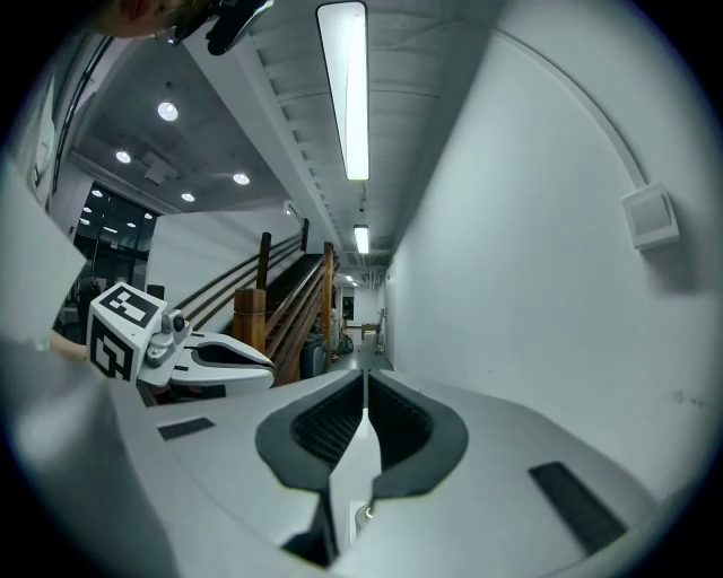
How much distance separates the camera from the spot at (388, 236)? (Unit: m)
The spot at (388, 236) lies at roughly 3.262 metres from the camera.
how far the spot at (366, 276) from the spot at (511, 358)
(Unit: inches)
The distance of the spot at (366, 276) from the spot at (511, 358) is about 177.1 inches.
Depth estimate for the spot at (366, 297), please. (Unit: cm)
The spot at (366, 297) is at a depth of 509.9 centimetres.
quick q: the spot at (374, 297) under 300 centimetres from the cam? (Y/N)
N
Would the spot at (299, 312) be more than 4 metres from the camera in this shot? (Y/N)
N
